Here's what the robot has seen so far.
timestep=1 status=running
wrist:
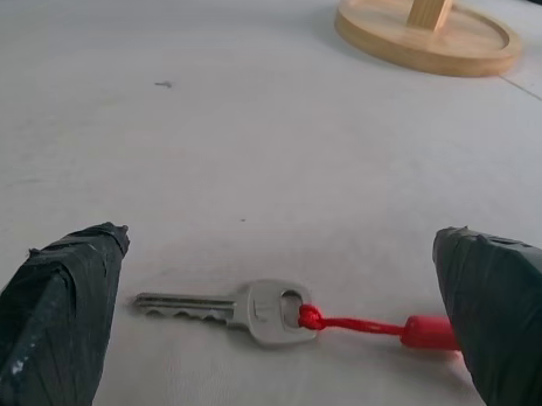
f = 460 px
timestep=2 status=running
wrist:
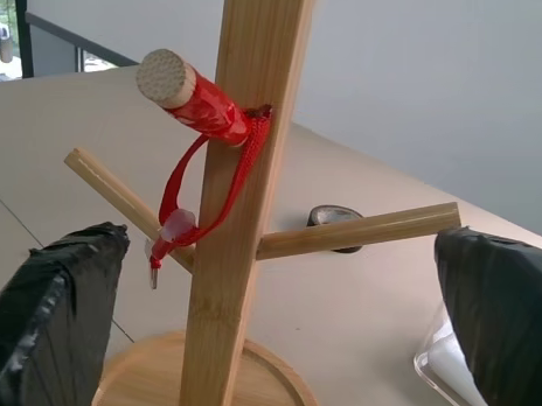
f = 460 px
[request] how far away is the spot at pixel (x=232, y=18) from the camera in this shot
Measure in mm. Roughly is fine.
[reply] 128
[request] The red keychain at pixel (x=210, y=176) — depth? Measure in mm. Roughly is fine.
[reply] 140
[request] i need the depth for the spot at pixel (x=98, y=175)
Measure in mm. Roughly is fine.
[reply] 165
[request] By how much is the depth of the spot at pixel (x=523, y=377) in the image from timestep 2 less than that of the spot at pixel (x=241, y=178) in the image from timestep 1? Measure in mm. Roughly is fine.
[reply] 114
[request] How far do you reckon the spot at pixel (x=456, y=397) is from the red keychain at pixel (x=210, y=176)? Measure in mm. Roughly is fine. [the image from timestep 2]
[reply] 237
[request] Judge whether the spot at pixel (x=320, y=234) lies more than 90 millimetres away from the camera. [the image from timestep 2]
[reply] Yep
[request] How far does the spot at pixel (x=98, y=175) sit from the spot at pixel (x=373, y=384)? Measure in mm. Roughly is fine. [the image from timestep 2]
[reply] 212
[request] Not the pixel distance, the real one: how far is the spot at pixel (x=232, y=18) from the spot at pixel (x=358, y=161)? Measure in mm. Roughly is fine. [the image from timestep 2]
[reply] 486
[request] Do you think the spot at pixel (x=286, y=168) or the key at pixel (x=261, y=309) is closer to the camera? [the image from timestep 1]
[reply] key at pixel (x=261, y=309)
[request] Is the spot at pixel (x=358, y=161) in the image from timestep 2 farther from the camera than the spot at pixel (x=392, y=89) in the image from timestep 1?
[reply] Yep
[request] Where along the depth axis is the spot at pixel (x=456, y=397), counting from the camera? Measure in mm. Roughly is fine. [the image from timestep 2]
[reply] 291
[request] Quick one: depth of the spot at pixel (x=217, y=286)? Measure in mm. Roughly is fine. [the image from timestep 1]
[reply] 144
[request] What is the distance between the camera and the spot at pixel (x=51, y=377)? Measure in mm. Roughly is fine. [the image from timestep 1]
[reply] 60
